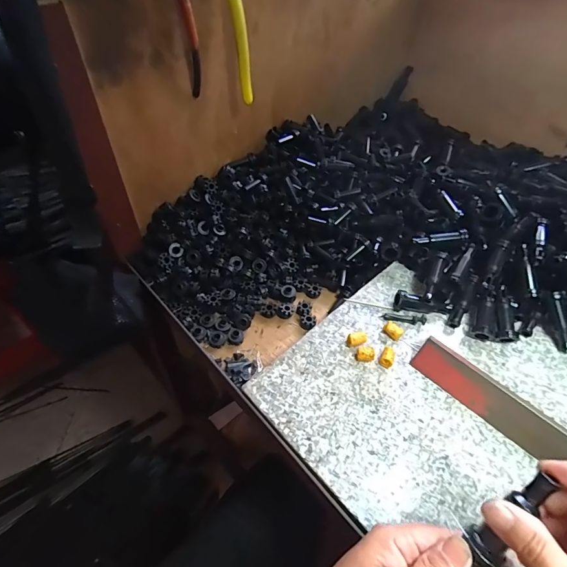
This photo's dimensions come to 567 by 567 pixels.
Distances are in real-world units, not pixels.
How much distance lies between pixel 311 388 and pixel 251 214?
0.784 ft

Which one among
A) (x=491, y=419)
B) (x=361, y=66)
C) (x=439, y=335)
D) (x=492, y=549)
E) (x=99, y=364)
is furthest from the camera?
(x=99, y=364)

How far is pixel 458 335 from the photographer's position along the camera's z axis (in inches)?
17.14

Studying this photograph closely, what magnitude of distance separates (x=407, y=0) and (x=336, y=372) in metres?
0.62

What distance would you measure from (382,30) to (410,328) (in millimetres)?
502

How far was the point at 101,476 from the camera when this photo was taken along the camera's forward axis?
103.4 cm

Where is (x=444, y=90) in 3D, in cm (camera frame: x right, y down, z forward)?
(28.9, -34.8, 66.0)

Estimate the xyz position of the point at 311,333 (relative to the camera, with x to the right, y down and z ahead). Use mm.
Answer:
(32, 58, 421)

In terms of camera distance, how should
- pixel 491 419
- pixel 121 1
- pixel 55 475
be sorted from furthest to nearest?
pixel 55 475 → pixel 491 419 → pixel 121 1

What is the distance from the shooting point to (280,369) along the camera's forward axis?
15.36 inches

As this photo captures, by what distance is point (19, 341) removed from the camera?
1.12 meters

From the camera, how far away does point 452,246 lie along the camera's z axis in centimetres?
46.2

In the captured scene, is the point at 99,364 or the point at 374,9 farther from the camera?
the point at 99,364

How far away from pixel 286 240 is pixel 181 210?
145mm

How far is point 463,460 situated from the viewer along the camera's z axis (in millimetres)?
346

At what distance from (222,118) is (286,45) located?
0.13 m

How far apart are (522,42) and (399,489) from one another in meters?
0.66

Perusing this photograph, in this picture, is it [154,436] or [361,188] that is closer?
[361,188]

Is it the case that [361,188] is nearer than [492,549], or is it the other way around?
[492,549]

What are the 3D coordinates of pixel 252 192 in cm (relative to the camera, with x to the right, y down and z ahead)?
(-4.3, -12.3, 49.4)

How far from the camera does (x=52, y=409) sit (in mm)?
1183

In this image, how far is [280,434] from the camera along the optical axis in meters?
0.35

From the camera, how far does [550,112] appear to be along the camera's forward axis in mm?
575
